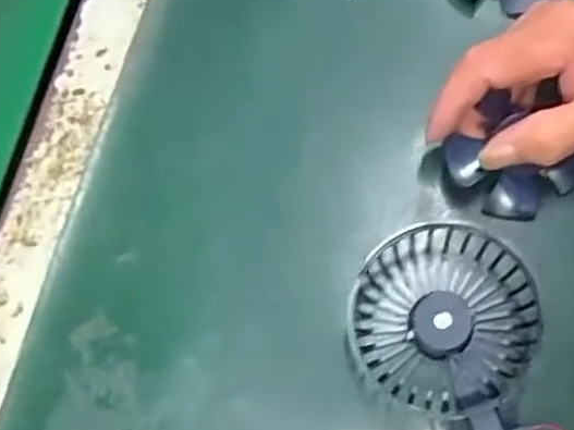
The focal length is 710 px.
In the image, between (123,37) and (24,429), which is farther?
(123,37)

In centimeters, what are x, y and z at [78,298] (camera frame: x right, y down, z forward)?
(-10.2, 4.2, 37.0)

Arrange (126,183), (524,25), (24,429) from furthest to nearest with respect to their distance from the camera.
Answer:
(126,183) → (24,429) → (524,25)

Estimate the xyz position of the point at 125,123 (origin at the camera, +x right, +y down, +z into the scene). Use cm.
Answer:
(-8.4, -4.8, 39.5)

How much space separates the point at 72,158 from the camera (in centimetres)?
39.2

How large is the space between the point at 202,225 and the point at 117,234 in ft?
0.139

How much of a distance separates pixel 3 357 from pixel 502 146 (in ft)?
0.862

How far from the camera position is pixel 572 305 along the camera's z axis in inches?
13.44

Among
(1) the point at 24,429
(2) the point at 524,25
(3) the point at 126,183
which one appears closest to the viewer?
(2) the point at 524,25

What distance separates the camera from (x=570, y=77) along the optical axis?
12.36 inches

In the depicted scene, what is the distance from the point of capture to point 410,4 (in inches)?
17.64

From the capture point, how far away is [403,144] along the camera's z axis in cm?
43.1

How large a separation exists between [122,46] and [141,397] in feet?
0.618

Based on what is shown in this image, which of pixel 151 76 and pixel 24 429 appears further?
pixel 151 76

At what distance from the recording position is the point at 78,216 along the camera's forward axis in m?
0.374

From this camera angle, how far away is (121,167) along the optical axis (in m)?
0.387

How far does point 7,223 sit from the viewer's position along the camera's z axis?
386 millimetres

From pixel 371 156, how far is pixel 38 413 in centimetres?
22.6

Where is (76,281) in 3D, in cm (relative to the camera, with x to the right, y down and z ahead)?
(-10.3, 3.3, 37.1)

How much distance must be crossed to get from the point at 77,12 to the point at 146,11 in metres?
0.040

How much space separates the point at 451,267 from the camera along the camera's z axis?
0.351 metres

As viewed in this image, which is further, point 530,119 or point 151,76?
point 151,76

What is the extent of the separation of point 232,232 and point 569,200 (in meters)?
0.178
